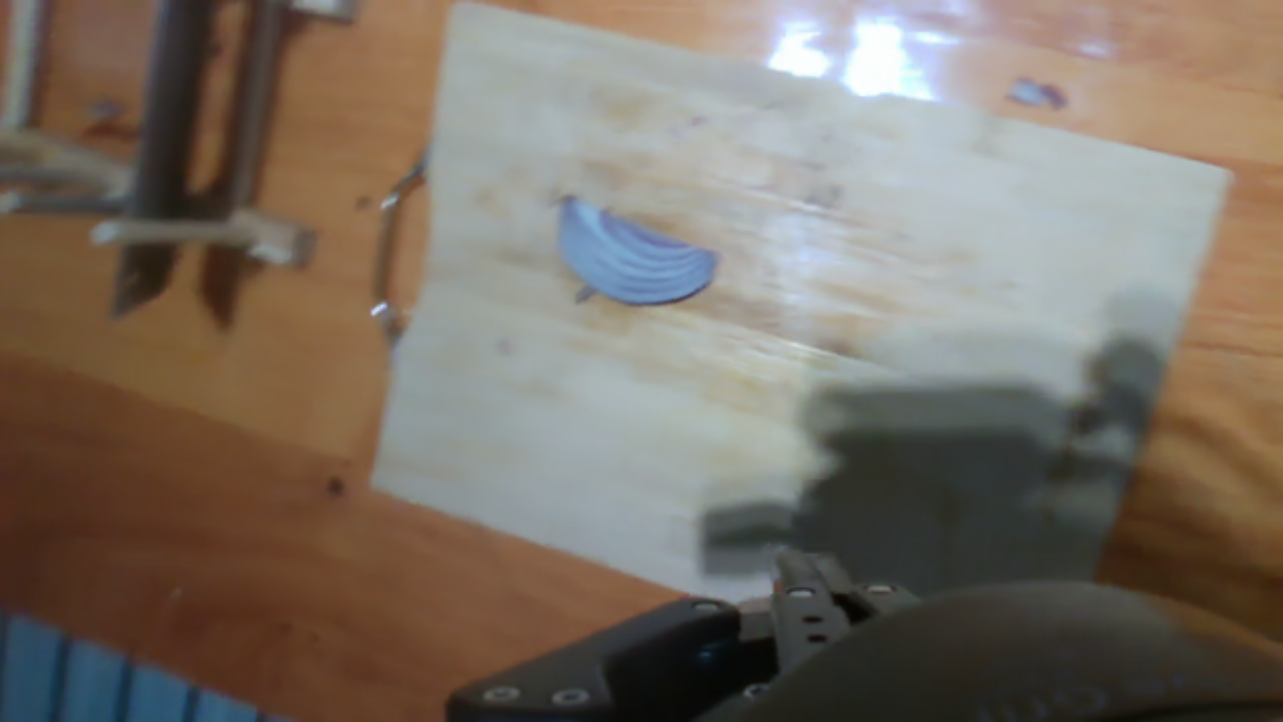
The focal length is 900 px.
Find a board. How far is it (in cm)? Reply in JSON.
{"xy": [875, 408], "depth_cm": 39.8}
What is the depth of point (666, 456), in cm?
42.4
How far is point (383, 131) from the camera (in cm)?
44.4
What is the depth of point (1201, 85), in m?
0.367
